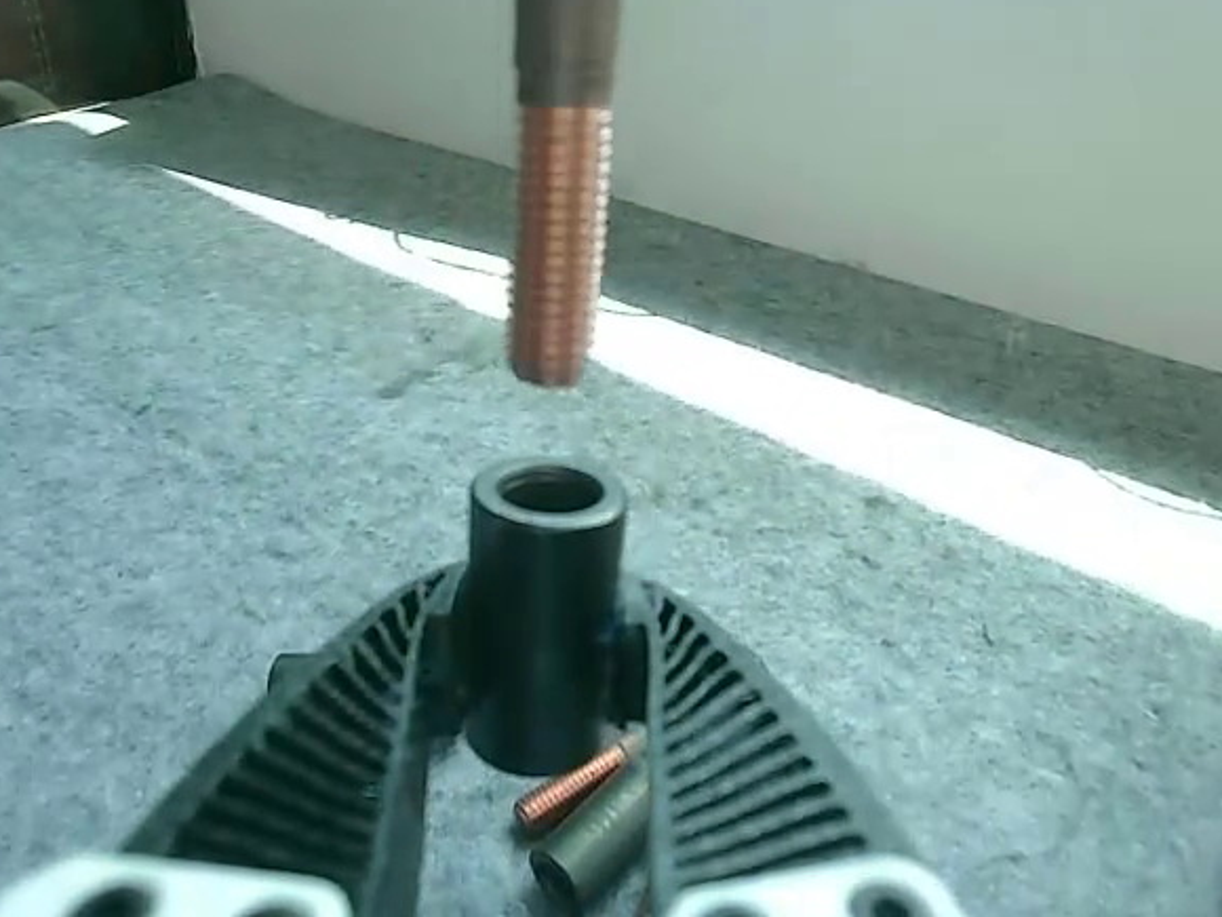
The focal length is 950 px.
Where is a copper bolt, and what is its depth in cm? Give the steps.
Location: (563, 138)
Opposite edges: (550, 386), (568, 109)
Span in the image = sqrt((568 - 550)**2 + (386 - 109)**2) = 278 px
Real span ~ 2.9 cm
Distance from the camera = focal length * real span / span in the image = 950 * 2.9 / 278 = 9.9 cm
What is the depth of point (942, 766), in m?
0.25
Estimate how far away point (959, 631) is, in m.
0.29
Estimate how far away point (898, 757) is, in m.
0.25
